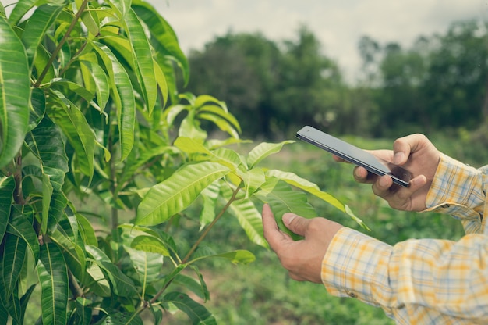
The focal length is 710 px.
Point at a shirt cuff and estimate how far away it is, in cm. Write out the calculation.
Position in the image: (357, 267)
Edge pixels: (335, 234), (383, 305)
Apparent span = sqrt((383 - 335)^2 + (305 - 234)^2) = 86 px
Real span ≈ 8.7 cm
Distance = focal length * real span / apparent span = 710 * 8.7 / 86 = 71.8 cm
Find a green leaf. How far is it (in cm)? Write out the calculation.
Position in the image: (120, 97)
Edge pixels: (104, 45), (131, 150)
Apparent span = sqrt((131 - 104)^2 + (150 - 45)^2) = 108 px
Real span ≈ 11.1 cm
Distance = focal length * real span / apparent span = 710 * 11.1 / 108 = 73.0 cm
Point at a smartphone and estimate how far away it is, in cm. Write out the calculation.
Position in the image: (354, 155)
Edge pixels: (299, 130), (409, 180)
Apparent span = sqrt((409 - 299)^2 + (180 - 130)^2) = 121 px
Real span ≈ 14.5 cm
Distance = focal length * real span / apparent span = 710 * 14.5 / 121 = 85.1 cm
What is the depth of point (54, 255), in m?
0.759
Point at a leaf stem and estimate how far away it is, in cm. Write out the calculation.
Position in the image: (189, 252)
Edge pixels: (138, 313), (239, 188)
Apparent span = sqrt((239 - 138)^2 + (313 - 188)^2) = 161 px
Real span ≈ 19.2 cm
Distance = focal length * real span / apparent span = 710 * 19.2 / 161 = 84.7 cm
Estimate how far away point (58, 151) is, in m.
0.737
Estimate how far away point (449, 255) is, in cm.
70.4
